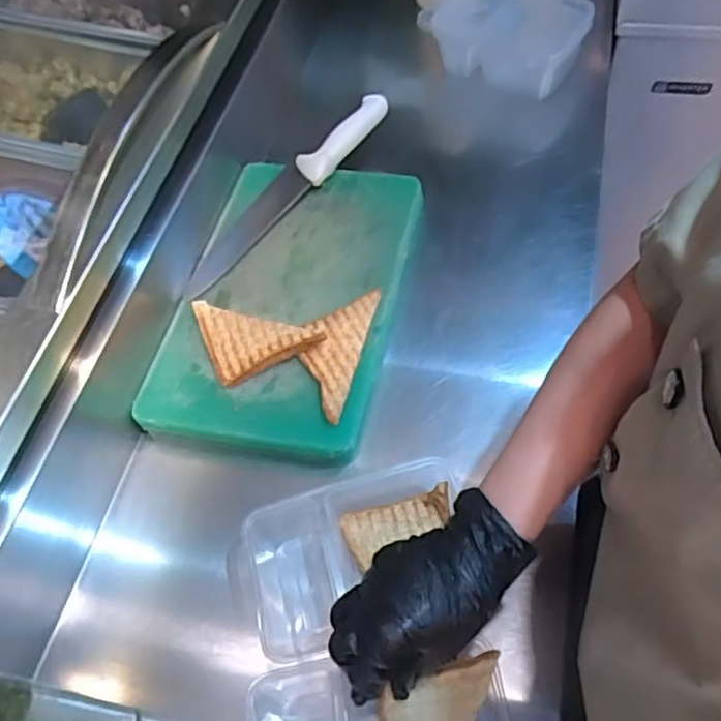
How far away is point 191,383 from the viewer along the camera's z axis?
591 millimetres

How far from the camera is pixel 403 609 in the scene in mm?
381

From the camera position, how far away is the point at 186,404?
577 mm

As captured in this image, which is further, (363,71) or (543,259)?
(363,71)

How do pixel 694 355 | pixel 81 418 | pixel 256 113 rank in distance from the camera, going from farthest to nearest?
1. pixel 256 113
2. pixel 81 418
3. pixel 694 355

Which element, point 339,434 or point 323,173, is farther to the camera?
point 323,173

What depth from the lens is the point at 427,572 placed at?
15.26 inches

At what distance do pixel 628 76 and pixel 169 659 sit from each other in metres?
0.93

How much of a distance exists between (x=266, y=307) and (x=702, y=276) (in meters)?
0.42

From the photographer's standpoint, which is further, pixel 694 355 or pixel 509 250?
pixel 509 250

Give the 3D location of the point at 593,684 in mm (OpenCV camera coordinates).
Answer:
(115, 160, 303)

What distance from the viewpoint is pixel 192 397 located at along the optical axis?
58.1cm

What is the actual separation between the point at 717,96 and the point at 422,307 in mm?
616

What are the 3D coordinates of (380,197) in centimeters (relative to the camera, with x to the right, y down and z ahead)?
(2.2, -16.8, 69.6)

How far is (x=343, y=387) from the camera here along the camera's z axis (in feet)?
1.82

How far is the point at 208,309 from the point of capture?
2.016 ft

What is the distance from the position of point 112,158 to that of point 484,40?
50.5cm

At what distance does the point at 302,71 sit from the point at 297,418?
0.70 meters

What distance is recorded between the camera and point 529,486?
392 mm

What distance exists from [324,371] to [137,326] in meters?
0.19

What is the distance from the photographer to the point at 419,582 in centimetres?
38.6

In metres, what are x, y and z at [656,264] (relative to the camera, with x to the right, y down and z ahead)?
(0.162, -0.052, 0.352)

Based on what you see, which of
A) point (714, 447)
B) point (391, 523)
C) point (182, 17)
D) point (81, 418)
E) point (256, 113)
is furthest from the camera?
point (256, 113)
